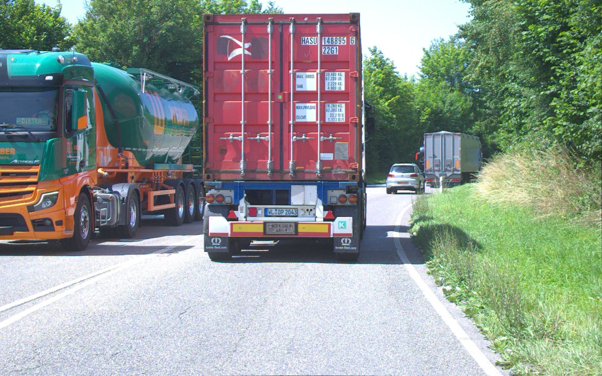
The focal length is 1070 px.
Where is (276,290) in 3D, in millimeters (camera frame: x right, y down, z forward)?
(-274, 1261, 12846)

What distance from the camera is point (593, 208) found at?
64.6ft

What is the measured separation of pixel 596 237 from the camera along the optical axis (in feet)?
54.6

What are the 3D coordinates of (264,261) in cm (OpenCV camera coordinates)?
(-53, 119, 1653)

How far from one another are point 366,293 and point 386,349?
12.1 feet

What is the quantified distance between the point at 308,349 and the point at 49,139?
36.4ft

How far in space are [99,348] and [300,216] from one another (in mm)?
7493

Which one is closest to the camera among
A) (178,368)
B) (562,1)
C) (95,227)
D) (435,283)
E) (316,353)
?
(178,368)

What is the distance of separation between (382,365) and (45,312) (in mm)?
4234

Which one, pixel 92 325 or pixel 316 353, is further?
pixel 92 325

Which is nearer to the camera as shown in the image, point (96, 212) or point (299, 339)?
point (299, 339)

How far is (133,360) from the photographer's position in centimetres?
838

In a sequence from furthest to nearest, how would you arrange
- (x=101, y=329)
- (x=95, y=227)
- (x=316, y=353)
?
(x=95, y=227), (x=101, y=329), (x=316, y=353)

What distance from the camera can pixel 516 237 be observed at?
19305 millimetres

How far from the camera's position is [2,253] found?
1845cm

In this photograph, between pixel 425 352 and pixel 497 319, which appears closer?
pixel 425 352

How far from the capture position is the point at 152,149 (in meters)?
24.8

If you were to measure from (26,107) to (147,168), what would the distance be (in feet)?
14.4

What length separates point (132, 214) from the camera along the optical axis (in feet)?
73.2

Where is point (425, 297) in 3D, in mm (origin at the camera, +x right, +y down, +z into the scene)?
(1442, 1291, 12294)

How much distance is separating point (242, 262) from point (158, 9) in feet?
118

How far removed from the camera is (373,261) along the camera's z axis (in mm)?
16823

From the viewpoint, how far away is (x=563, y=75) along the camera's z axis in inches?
962
